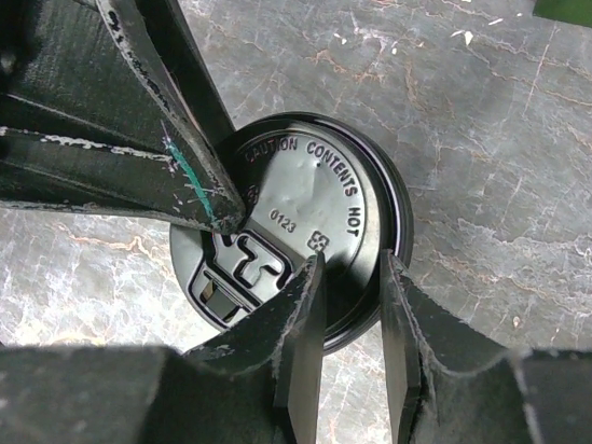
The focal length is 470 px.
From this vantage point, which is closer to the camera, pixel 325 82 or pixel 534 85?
pixel 534 85

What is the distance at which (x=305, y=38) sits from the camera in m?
0.28

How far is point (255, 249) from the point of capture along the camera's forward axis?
0.548 ft

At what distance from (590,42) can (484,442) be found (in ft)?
0.86

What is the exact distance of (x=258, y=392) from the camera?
0.163 feet

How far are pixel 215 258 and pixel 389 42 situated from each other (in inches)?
6.71

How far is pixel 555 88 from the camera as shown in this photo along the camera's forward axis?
232 millimetres

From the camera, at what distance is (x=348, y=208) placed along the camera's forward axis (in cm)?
15.4

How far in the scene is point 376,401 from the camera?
0.25m

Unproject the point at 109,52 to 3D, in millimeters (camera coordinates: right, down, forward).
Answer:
(-47, -43, 125)

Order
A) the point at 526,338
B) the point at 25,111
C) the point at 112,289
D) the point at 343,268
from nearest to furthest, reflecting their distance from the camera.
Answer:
the point at 25,111 → the point at 343,268 → the point at 526,338 → the point at 112,289

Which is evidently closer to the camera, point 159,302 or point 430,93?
point 430,93

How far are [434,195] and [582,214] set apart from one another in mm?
77

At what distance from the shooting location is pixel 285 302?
103 millimetres

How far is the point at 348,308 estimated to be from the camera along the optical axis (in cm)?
15.1

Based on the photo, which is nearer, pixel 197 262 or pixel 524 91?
pixel 197 262

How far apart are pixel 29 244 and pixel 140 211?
0.21 meters

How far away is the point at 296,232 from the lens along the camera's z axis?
0.530ft

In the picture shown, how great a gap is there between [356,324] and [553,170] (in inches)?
5.93

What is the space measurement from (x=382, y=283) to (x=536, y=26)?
0.20 meters

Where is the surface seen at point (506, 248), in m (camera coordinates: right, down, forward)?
(0.111, 0.014, 0.233)

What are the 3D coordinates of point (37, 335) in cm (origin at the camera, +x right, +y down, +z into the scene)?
(-16.2, 7.2, 32.0)

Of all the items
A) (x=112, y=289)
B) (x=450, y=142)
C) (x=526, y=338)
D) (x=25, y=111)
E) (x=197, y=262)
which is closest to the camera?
(x=25, y=111)
